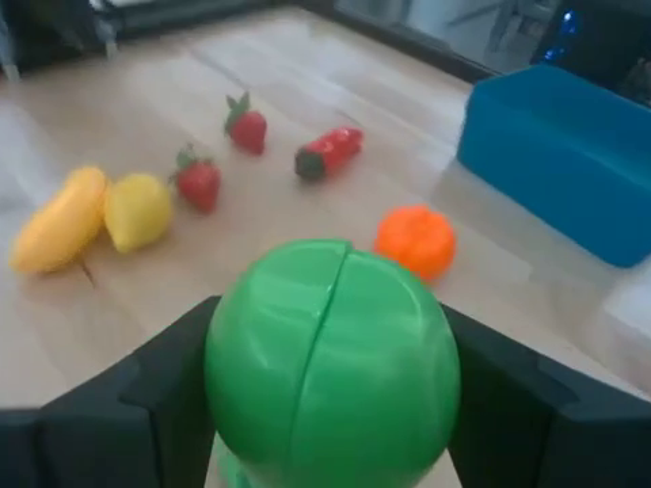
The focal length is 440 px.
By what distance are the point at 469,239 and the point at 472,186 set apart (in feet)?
0.234

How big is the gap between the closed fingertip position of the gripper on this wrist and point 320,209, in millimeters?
244

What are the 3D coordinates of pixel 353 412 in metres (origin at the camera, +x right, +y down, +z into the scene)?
(0.004, 0.026, 0.068)

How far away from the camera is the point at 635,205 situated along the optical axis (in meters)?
0.313

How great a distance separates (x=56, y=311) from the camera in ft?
0.824

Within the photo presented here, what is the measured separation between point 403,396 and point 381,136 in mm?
393

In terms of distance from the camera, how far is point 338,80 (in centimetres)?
51.3

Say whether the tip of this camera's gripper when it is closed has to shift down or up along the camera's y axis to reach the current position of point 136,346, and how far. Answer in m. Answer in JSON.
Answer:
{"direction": "down", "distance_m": 0.041}

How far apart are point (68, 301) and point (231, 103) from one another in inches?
9.99

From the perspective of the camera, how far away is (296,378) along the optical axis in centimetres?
6.9

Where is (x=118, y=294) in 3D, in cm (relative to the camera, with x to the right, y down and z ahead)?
(-13.1, 3.2, 26.6)

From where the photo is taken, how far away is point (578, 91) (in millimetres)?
425

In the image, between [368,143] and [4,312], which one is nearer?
[4,312]

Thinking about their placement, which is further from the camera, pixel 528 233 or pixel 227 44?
pixel 227 44

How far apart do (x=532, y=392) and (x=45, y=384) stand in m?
0.243

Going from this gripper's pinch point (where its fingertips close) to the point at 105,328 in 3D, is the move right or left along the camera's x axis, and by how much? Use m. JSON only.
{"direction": "left", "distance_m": 0.132}

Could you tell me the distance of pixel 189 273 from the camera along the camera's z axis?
0.286m

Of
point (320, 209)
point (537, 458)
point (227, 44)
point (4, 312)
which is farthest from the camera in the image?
point (227, 44)

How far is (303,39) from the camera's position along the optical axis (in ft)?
1.925

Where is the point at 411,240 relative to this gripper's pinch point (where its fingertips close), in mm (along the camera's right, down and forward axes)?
(53, -20, 176)

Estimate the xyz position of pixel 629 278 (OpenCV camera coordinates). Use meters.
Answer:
(0.225, 0.026, 0.342)

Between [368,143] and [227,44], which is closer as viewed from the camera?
[368,143]

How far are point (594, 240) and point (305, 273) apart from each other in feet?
1.102

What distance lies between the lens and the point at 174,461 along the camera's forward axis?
65 millimetres

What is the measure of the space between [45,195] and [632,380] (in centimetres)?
41.9

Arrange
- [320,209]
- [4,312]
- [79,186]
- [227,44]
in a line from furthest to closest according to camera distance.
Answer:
[227,44]
[320,209]
[79,186]
[4,312]

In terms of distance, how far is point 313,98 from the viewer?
475mm
